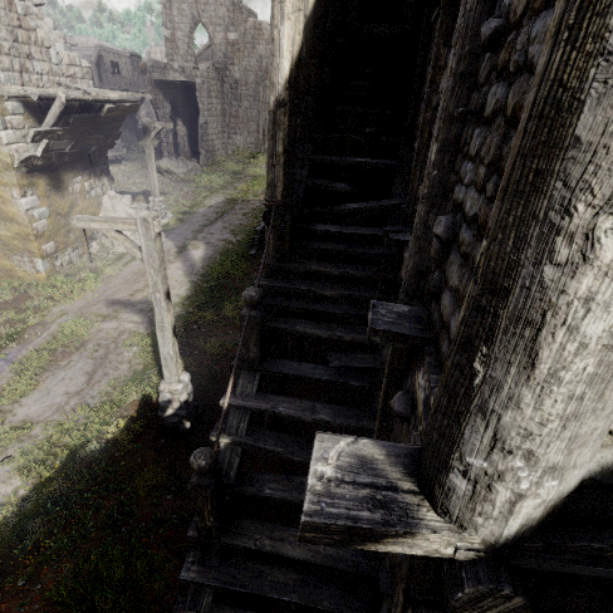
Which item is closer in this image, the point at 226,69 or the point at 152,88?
the point at 152,88

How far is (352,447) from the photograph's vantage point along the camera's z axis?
1.90 m

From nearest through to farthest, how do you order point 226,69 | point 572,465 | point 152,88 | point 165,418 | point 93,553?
point 572,465 → point 93,553 → point 165,418 → point 152,88 → point 226,69

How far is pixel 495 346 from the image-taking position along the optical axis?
1253 mm

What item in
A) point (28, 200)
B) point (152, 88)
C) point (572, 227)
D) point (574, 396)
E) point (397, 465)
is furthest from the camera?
point (152, 88)

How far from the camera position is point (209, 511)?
4.59m

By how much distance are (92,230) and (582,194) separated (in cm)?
2013

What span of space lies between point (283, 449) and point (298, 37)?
18.0 ft

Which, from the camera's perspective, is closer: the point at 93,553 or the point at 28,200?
the point at 93,553

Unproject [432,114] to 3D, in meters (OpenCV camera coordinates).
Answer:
(1.62, -2.43, 5.21)

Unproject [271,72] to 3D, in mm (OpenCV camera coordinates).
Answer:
(-454, -3150, 5620)

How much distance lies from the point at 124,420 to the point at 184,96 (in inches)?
1268

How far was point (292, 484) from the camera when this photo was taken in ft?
17.4

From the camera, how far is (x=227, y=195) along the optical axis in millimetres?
25577

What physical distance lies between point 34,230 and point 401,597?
16834 mm

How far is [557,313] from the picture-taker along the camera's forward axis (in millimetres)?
1110

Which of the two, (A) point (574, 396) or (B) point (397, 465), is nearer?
(A) point (574, 396)

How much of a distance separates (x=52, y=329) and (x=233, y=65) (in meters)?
28.6

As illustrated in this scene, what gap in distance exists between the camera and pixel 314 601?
451cm

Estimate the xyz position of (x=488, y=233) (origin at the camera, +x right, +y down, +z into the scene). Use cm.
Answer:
(63, -25, 137)

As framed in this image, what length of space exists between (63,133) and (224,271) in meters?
7.09

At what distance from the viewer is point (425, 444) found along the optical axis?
66.1 inches

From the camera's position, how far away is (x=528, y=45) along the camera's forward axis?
1848mm
